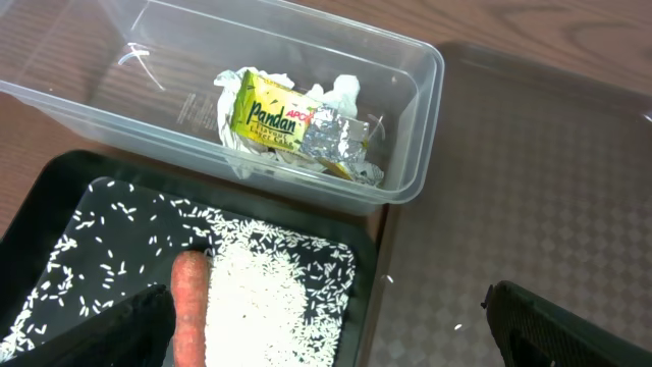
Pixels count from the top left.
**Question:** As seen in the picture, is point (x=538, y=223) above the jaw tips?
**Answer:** yes

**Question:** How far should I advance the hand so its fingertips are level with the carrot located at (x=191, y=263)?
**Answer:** 131 millimeters

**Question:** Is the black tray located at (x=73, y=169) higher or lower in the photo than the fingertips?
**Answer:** higher

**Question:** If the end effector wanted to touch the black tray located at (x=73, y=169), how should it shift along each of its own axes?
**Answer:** left by 211 millimeters, then down by 37 millimeters, then forward by 178 millimeters

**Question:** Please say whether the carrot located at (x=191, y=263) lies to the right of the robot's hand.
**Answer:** no

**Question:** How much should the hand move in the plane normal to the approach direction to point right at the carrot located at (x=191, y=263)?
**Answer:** left by 106 millimeters, then down by 95 millimeters

